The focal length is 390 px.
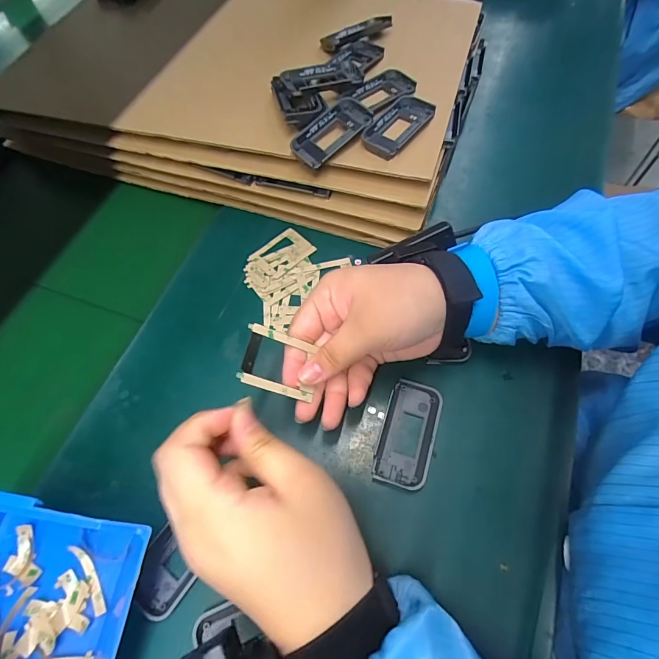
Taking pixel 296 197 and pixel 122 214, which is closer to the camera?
pixel 296 197

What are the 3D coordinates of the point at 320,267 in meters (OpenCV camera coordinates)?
(-0.009, -0.058, 0.363)

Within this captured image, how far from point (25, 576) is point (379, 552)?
0.759ft

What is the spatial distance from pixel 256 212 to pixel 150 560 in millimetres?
308

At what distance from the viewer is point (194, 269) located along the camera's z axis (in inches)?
15.02

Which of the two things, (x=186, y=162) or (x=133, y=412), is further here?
(x=186, y=162)

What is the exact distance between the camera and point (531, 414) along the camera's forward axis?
0.295 m

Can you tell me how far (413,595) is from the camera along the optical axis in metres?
0.215

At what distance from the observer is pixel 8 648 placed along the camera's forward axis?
0.766 ft

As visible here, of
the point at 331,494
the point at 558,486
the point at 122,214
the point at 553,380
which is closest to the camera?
the point at 331,494

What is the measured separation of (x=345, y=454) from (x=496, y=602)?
130 millimetres

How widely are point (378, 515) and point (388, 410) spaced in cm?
7.3

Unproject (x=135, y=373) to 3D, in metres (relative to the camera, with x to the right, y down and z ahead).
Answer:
(-0.160, 0.036, 0.322)

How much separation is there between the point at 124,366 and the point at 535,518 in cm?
33.0

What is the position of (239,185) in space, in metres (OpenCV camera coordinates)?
(-0.087, -0.140, 0.379)

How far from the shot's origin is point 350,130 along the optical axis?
0.350 meters

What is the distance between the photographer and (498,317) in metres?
0.268

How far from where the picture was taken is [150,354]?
33.2 centimetres

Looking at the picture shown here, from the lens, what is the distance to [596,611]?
0.190 metres

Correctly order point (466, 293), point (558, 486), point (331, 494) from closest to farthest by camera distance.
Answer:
point (331, 494), point (466, 293), point (558, 486)

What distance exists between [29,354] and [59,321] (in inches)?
1.47

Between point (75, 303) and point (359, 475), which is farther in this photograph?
point (75, 303)

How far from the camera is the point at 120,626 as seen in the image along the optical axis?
246 millimetres
